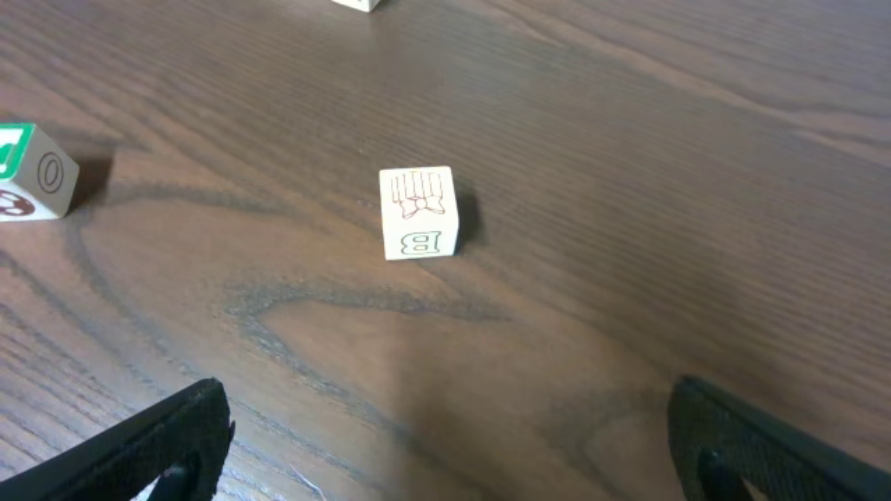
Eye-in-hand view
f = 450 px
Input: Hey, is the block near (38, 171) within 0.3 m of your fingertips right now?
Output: Yes.
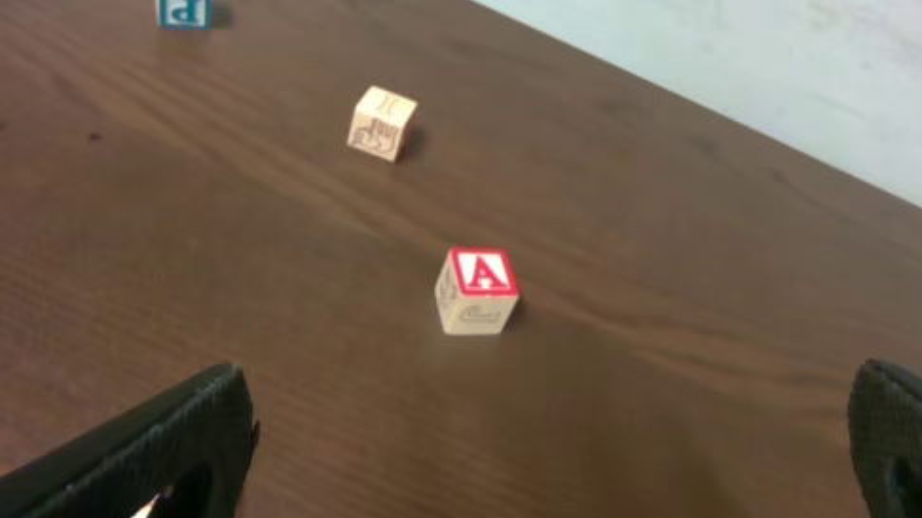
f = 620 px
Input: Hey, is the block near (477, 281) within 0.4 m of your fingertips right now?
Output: Yes.
